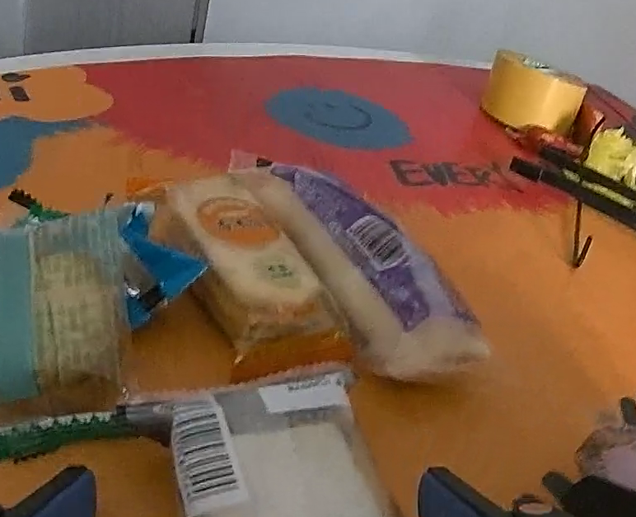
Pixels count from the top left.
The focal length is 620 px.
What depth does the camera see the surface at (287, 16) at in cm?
149.7
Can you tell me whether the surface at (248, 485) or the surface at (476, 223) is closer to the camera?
surface at (248, 485)
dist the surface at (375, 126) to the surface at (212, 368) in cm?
24.5
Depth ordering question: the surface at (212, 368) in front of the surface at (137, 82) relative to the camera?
Yes.
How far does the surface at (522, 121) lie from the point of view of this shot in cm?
45.7
